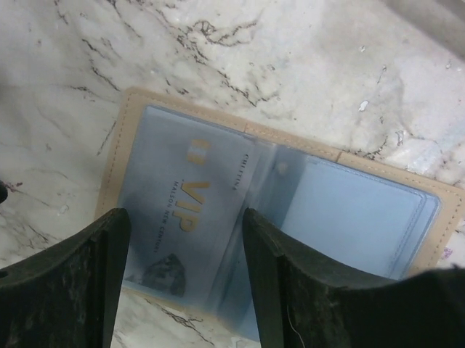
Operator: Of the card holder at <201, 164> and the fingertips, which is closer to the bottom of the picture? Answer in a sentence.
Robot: The fingertips are nearer the bottom of the picture than the card holder at <201, 164>.
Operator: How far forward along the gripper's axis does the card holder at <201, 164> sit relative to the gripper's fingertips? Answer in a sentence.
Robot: Ignoring sideways offset, the card holder at <201, 164> is ahead of the fingertips along the approach axis by 2.0 cm.
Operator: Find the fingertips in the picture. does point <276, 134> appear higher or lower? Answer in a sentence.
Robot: In the picture, point <276, 134> appears higher than the fingertips.
